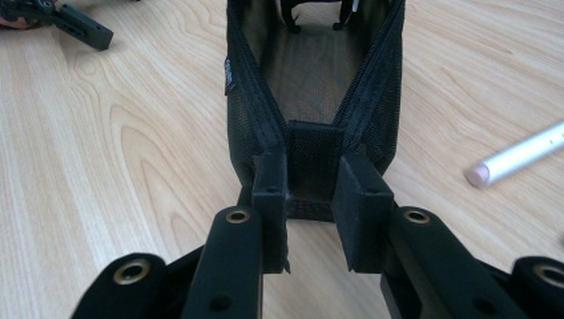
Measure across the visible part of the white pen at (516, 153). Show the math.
Real size ≈ 1.3 cm
Edges: (513, 146), (523, 166)
Size in pixels = sqrt((523 - 513)^2 + (166 - 146)^2) = 22 px
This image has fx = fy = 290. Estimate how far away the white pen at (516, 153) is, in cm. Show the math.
Distance from the camera = focal length * real size / size in pixels = 290 * 1.3 / 22 = 17.1 cm
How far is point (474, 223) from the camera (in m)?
0.155
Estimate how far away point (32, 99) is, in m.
0.238
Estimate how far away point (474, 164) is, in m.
0.177
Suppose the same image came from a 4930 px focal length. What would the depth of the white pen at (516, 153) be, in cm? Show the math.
Distance from the camera = focal length * real size / size in pixels = 4930 * 1.3 / 22 = 291.3 cm
